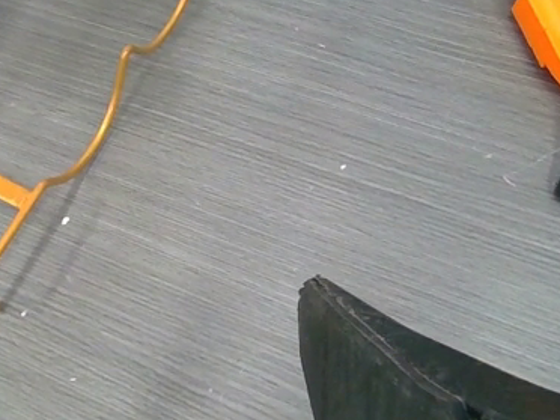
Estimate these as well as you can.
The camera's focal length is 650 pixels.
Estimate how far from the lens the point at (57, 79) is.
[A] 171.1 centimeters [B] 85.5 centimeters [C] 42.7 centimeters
C
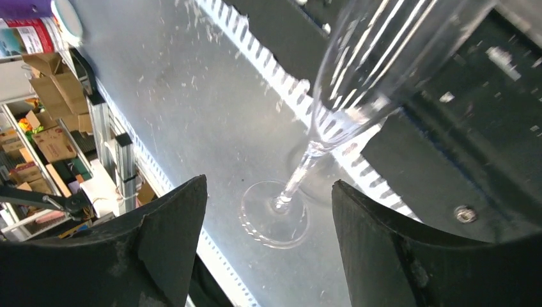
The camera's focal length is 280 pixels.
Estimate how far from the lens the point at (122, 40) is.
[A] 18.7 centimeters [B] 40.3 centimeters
B
